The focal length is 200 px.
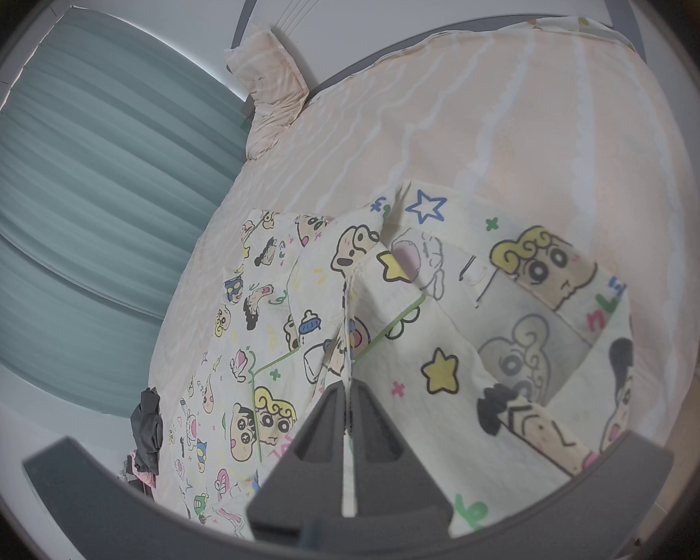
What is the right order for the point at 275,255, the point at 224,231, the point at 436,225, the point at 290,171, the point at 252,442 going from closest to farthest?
the point at 436,225 < the point at 252,442 < the point at 275,255 < the point at 290,171 < the point at 224,231

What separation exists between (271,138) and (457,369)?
888 millimetres

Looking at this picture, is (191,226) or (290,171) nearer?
(290,171)

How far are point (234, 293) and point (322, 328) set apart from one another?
0.630 ft

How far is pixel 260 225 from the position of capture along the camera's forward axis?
11.36 inches

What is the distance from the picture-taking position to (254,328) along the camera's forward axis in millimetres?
204

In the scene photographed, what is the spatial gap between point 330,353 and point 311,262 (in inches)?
2.75

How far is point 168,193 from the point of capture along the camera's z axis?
977 mm

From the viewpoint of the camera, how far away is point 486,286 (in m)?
0.086

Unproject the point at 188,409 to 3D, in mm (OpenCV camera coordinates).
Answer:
(-278, 226, 251)

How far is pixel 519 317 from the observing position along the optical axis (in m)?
0.072

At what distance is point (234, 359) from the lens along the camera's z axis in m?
0.207

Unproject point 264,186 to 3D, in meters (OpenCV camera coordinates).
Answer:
(-0.196, -0.215, 0.417)

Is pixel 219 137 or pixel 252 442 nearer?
pixel 252 442

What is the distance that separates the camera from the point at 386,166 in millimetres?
178

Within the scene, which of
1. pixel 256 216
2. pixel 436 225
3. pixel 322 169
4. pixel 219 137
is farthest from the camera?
pixel 219 137

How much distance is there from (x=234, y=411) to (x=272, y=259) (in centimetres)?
16.9

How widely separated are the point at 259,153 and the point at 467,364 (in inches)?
35.31

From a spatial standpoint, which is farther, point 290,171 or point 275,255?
point 290,171

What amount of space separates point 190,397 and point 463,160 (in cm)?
47.9

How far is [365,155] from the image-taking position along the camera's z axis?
21.0cm

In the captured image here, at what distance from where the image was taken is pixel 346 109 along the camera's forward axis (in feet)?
1.085

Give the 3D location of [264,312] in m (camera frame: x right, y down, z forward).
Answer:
(-0.086, 0.033, 0.193)
